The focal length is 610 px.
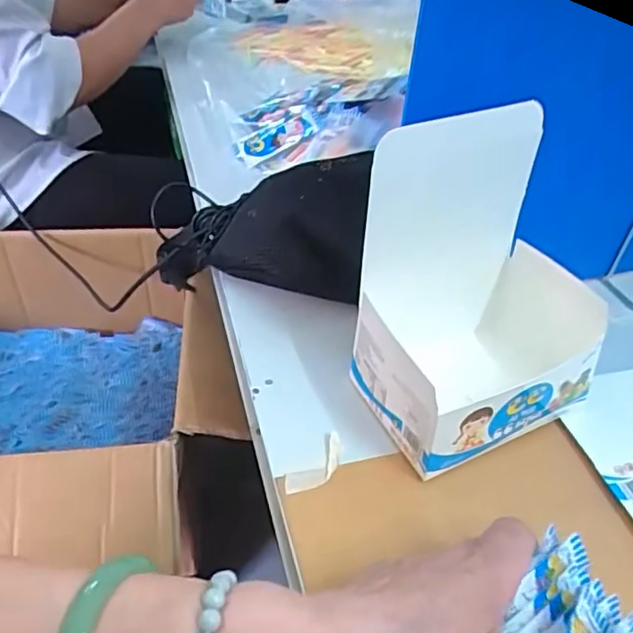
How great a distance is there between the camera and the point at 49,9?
0.941 m

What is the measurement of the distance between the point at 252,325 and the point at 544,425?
9.84 inches

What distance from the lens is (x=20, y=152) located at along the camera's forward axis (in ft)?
2.923

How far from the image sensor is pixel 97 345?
2.824ft

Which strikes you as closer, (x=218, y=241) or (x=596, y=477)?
(x=596, y=477)

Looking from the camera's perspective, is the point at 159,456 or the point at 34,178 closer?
the point at 159,456

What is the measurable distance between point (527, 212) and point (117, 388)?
0.556 m

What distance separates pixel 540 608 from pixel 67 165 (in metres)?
0.853

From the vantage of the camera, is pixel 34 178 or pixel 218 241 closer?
pixel 218 241

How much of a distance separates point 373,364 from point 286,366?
0.395ft

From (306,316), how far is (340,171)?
0.446ft

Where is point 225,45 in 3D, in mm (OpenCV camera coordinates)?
(-156, -465, 1044)

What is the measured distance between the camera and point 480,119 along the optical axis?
1.252ft

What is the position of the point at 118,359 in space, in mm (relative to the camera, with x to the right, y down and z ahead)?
(-274, 60, 845)

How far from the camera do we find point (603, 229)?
21.27 inches

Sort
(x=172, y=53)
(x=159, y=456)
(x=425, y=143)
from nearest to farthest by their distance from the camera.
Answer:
(x=425, y=143) → (x=159, y=456) → (x=172, y=53)

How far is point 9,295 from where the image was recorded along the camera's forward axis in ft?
2.711

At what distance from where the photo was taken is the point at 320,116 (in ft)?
2.353

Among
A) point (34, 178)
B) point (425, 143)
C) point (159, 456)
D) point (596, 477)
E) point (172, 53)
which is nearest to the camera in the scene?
point (425, 143)

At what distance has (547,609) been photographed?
29.9cm

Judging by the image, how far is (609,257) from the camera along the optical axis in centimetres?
55.8

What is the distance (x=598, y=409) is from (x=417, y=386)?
6.52 inches

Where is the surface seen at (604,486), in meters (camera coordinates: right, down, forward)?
(0.191, 0.113, 0.403)
